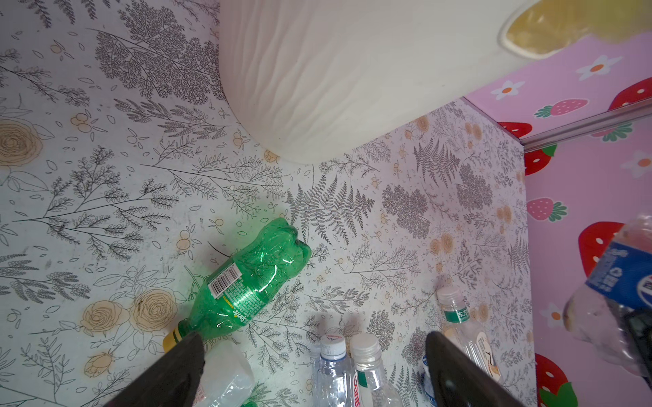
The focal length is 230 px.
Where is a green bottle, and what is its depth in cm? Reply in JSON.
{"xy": [245, 283], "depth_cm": 21.9}
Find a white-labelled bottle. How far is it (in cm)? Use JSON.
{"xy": [465, 332], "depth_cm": 39.6}
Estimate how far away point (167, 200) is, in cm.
24.8
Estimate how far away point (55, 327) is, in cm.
19.9
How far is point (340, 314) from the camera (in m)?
0.335
